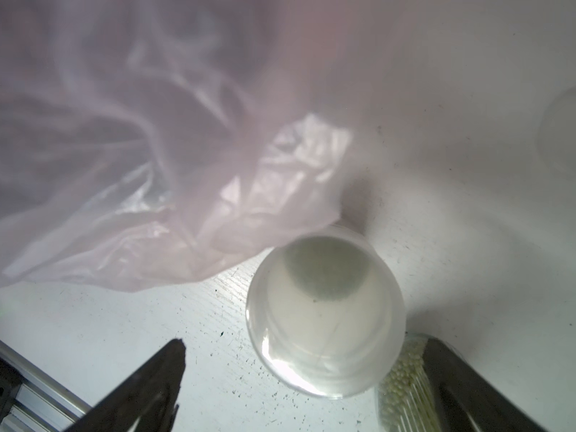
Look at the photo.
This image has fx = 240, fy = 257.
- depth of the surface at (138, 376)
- Approximately 0.078 meters.
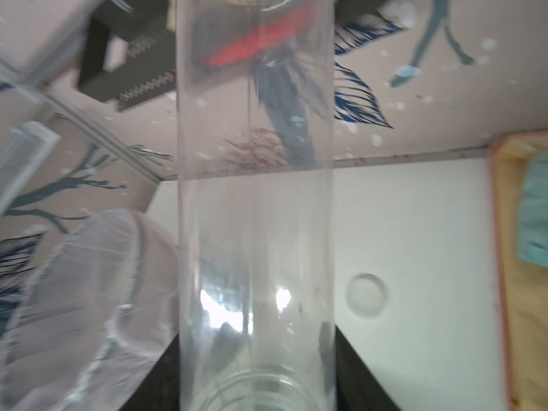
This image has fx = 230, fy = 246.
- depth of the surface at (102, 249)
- Approximately 0.364 meters.
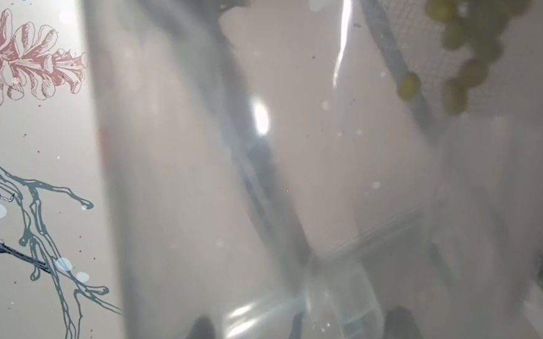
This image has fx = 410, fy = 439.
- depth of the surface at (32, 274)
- Approximately 0.597 meters.
